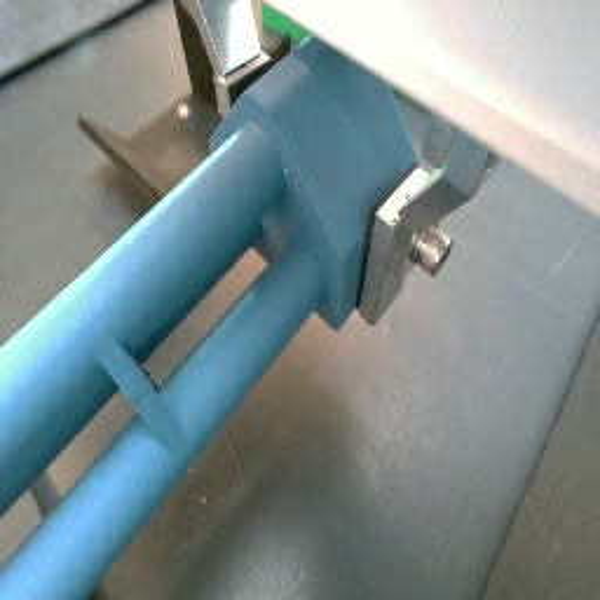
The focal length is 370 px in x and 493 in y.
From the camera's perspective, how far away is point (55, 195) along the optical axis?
0.285m

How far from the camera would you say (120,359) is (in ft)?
0.306

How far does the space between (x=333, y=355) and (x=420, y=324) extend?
0.054 meters

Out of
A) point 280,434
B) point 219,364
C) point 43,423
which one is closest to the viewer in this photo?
point 43,423

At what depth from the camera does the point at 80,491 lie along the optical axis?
0.321 ft

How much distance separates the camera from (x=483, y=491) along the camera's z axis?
17.2 cm

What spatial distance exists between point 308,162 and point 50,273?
0.718ft

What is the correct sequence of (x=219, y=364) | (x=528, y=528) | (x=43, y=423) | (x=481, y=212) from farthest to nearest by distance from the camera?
1. (x=481, y=212)
2. (x=528, y=528)
3. (x=219, y=364)
4. (x=43, y=423)

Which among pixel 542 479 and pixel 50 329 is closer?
pixel 50 329

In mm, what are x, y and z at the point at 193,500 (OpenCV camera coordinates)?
(-48, 73, 177)

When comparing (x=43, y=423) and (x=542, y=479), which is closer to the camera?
(x=43, y=423)

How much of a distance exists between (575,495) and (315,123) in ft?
0.502

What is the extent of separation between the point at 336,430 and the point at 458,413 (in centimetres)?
6.4

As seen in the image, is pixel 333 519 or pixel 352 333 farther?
pixel 352 333

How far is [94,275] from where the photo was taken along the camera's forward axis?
0.097 m

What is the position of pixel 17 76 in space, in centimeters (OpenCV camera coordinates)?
(-28.1, -17.2, 37.0)

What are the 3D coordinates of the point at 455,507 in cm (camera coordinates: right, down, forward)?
(7.6, 7.3, 16.9)

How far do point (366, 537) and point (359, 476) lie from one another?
2.1cm

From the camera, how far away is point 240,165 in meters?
0.113

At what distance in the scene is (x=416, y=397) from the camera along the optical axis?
0.195 metres

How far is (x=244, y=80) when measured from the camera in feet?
0.469

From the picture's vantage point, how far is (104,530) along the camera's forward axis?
0.313 ft

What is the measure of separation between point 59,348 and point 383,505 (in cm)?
14.4
